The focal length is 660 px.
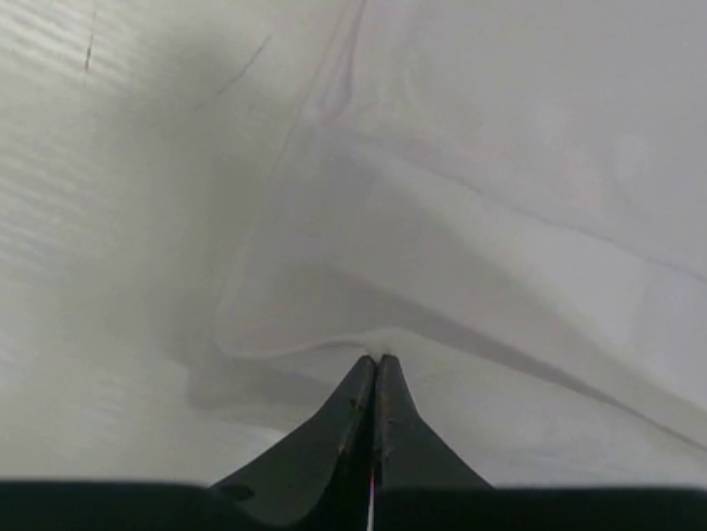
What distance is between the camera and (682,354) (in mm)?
282

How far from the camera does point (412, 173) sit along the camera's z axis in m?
0.23

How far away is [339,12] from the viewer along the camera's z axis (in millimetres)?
213

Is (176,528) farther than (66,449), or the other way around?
(66,449)

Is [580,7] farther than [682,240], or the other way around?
[682,240]

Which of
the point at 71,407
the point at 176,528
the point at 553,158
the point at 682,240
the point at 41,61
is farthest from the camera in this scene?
the point at 682,240

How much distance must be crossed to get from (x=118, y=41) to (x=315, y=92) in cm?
6.0

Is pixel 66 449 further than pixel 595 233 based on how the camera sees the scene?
No

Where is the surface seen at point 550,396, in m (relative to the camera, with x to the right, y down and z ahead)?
(0.082, 0.055, 0.268)

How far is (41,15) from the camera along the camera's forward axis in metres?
0.19

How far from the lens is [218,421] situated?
233 mm

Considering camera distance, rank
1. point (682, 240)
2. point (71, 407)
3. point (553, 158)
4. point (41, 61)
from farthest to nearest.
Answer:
1. point (682, 240)
2. point (553, 158)
3. point (71, 407)
4. point (41, 61)

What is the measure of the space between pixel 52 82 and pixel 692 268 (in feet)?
0.82

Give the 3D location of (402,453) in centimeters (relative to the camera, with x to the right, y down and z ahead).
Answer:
(0.7, 2.6, 8.8)

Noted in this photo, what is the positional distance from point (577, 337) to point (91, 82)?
199mm

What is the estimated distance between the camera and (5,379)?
21.2 centimetres

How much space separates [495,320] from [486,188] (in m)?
0.05

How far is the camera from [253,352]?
23.1 cm

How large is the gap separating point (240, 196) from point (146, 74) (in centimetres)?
4.5

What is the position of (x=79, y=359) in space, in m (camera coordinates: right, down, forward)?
(-0.088, 0.030, 0.217)

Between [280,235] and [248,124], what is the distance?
3.7cm

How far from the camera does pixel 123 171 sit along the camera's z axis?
0.21 meters

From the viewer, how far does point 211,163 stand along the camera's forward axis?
21.4 cm
